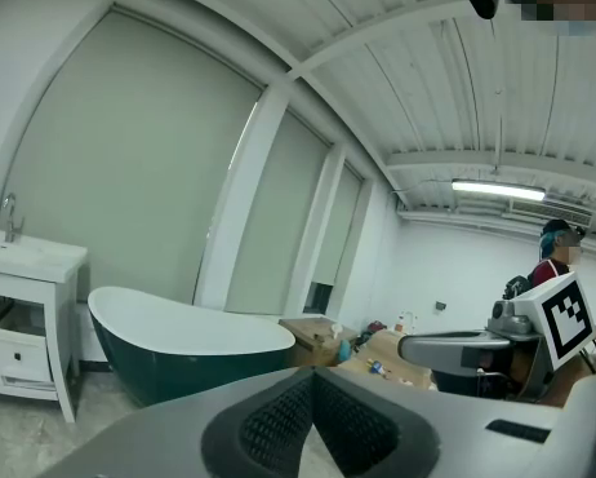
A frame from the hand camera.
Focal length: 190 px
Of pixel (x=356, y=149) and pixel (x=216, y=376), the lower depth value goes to pixel (x=216, y=376).
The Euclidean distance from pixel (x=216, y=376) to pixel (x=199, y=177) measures 1.36 m.
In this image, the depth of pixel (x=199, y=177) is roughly 1.42 m.
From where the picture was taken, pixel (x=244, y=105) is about 1.59 m away.
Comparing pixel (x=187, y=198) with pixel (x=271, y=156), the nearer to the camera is pixel (x=187, y=198).
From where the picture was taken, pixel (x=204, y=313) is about 1.29 m away.
